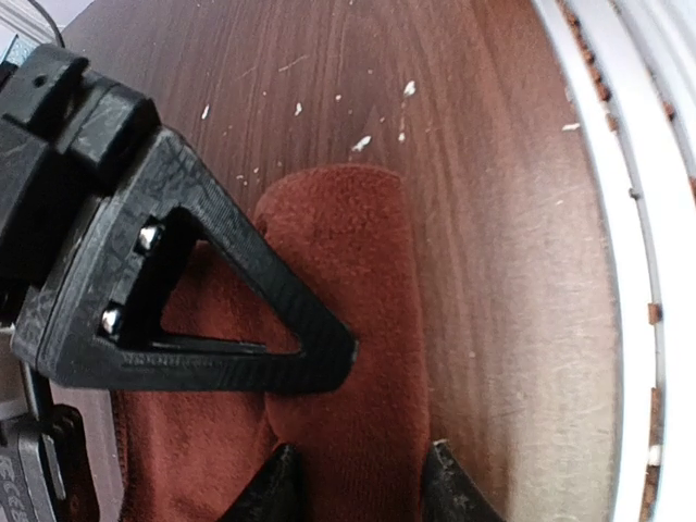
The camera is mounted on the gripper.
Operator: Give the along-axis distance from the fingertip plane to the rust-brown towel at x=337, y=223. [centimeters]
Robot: The rust-brown towel at x=337, y=223: 5.0 centimeters.
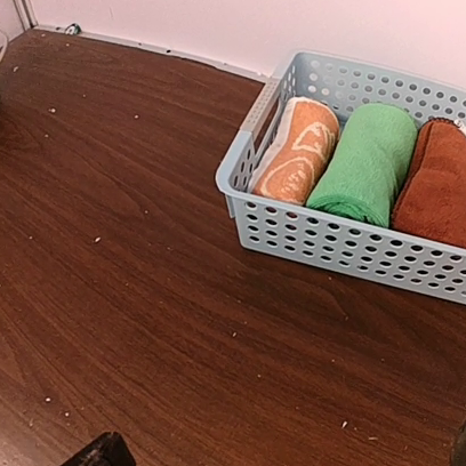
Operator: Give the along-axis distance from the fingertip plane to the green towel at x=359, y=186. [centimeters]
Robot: The green towel at x=359, y=186: 20.6 centimeters.
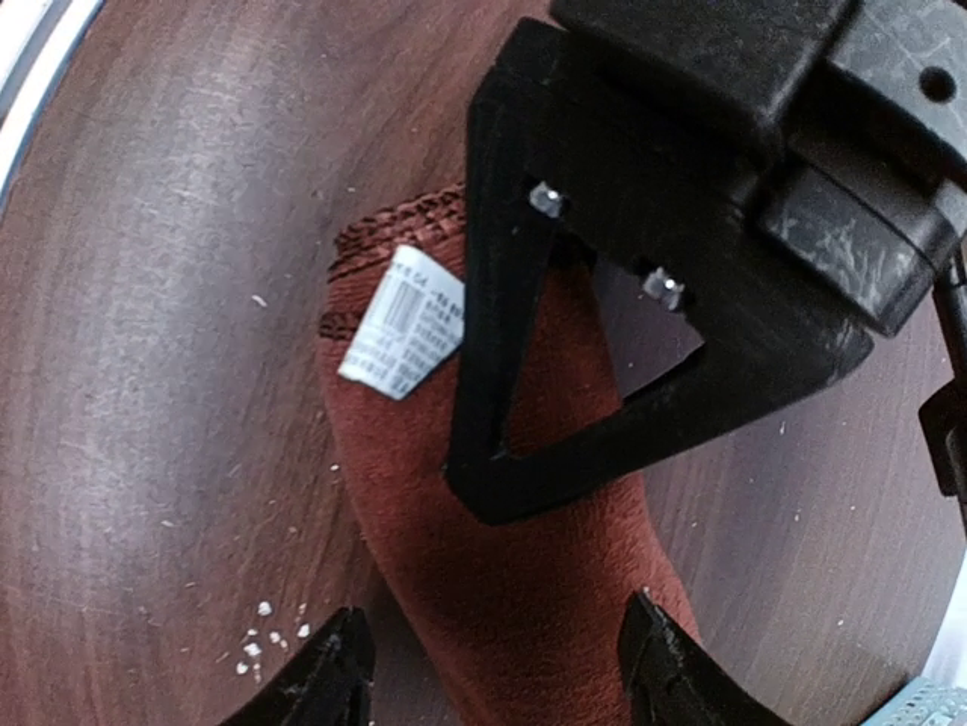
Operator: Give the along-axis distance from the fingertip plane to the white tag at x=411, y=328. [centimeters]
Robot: The white tag at x=411, y=328: 2.9 centimeters.
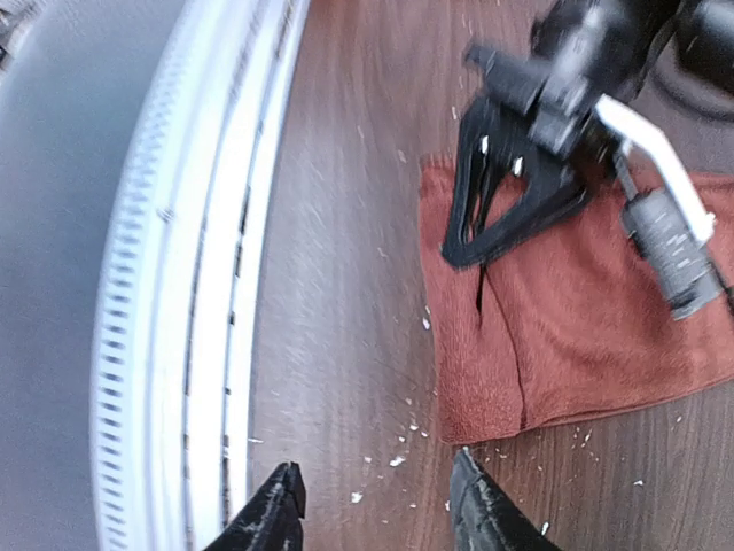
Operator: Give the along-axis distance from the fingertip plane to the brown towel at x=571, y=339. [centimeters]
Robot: The brown towel at x=571, y=339: 10.5 centimeters.
